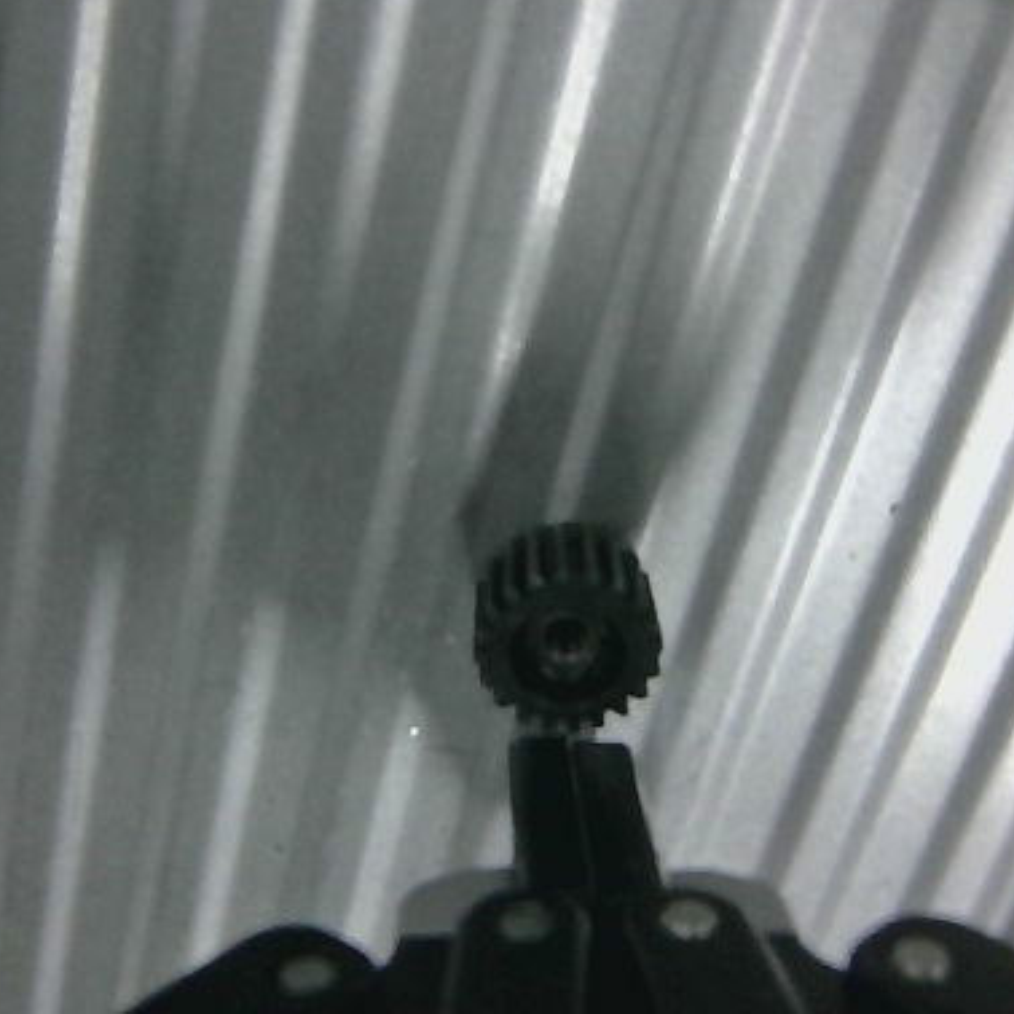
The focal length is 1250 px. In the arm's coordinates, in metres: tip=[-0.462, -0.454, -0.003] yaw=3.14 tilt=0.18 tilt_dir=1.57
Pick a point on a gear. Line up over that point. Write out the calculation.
Gear: at (561, 637)
Spot straight below the gripper: (567, 803)
Offset right in the image ≈ -0.001 m
Offset up in the image ≈ 0.029 m
Image right, in the arm's axes = (cos(yaw), sin(yaw)) = (cos(3.14), sin(3.14)) = (-1.000, 0.002)
Image up, in the arm's axes = (-sin(yaw), cos(yaw)) = (-0.002, -1.000)
Move = offset right · image right + offset up · image up = -0.001 · (-1.000, 0.002) + 0.029 · (-0.002, -1.000) = (0.001, -0.029) m
Target = tip + move = (-0.462, -0.454) + (0.001, -0.029) = (-0.461, -0.483) m
Distance to move = √(0.001² + (-0.029)²) = 0.029 m
Lined up before moving (within 0.02 m)? 0.029 ≥ 0.02, so no
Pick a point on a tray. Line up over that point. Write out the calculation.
Tray: at (905, 261)
Spot straight below the gripper: (567, 803)
Offset right in the image ≈ 0.038 m
Offset up in the image ≈ 0.073 m
Image right, in the arm's axes = (cos(yaw), sin(yaw)) = (cos(3.14), sin(3.14)) = (-1.000, 0.002)
Image up, in the arm's axes = (-sin(yaw), cos(yaw)) = (-0.002, -1.000)
Move = offset right · image right + offset up · image up = 0.038 · (-1.000, 0.002) + 0.073 · (-0.002, -1.000) = (-0.038, -0.073) m
Target = tip + move = (-0.462, -0.454) + (-0.038, -0.073) = (-0.500, -0.527) m
Distance to move = √((-0.038)² + (-0.073)²) = 0.082 m
Lined up before moving (within 0.02 m)? 0.082 ≥ 0.02, so no
